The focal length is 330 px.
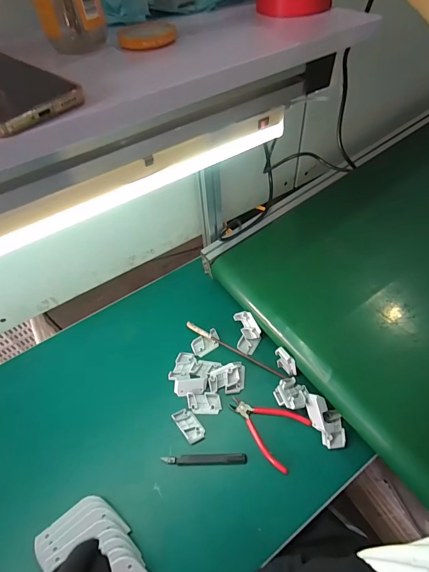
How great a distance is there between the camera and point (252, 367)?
2.255 feet

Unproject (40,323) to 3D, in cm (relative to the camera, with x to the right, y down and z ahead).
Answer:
(-54.7, 11.9, 102.9)

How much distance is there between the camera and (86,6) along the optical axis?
0.995 feet

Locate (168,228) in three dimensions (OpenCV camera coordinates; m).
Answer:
(-0.114, -0.143, 0.810)

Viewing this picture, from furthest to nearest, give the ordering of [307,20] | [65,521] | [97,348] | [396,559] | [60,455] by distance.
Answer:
[97,348] > [60,455] > [65,521] > [307,20] > [396,559]

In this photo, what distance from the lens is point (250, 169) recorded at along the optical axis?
0.872 m

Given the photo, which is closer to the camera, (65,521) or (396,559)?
(396,559)

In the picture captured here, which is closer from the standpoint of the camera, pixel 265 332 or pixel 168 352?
pixel 265 332

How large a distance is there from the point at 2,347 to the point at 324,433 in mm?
1113

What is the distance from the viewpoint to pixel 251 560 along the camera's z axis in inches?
20.18

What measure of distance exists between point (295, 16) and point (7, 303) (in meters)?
0.701

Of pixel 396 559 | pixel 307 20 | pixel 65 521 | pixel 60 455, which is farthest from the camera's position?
pixel 60 455

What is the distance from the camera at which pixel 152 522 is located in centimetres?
53.8

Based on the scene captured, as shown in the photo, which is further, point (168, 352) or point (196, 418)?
point (168, 352)

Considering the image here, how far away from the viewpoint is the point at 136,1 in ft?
1.212

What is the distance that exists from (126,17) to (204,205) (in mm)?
402

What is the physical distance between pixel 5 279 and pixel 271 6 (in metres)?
0.629

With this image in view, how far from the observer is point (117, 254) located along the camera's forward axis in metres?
0.783

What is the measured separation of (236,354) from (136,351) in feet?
0.968

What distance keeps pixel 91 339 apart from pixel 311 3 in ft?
2.461

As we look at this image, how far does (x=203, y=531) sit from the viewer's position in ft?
1.764

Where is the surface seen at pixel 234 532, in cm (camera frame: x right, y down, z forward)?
(3.2, 40.4, 53.4)

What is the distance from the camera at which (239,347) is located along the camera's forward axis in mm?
712
